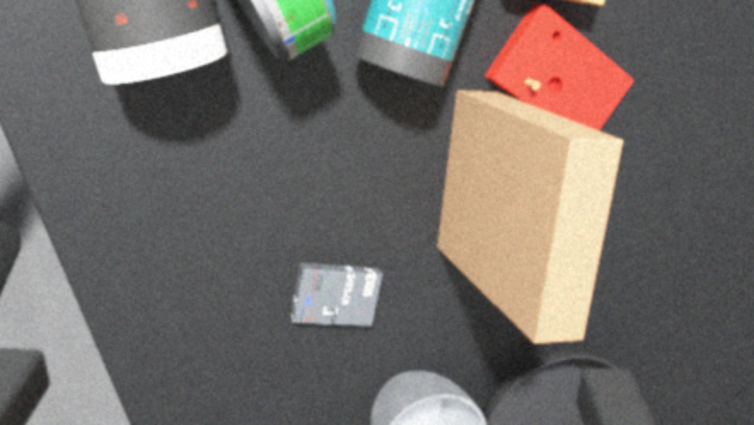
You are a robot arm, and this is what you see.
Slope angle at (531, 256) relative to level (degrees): 90 deg
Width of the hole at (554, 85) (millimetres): 12 mm
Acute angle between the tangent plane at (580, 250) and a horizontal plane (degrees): 0 deg
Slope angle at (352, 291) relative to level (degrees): 0 deg
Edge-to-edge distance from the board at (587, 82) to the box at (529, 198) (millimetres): 4 mm
